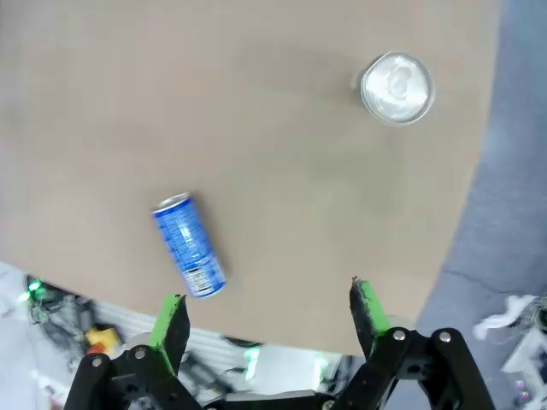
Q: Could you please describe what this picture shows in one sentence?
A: A robot gripper with black and green fingers is over a plain tan surface holding two cans, one lying on its side and the other seen end-on, with cables and other equipment around the edges.
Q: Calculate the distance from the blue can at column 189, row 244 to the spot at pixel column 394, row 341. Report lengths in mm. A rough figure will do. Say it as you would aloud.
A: three hundred fifteen millimetres
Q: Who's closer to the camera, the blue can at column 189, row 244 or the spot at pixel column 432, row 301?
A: the blue can at column 189, row 244
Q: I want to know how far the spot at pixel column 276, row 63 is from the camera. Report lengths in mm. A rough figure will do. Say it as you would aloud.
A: three hundred twenty millimetres
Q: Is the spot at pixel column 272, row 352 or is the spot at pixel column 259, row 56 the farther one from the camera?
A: the spot at pixel column 272, row 352
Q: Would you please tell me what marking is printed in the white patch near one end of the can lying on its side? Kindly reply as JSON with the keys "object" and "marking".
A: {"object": "can lying on its side", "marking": "barcode"}
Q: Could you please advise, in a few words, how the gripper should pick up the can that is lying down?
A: Grip gently across its middle.
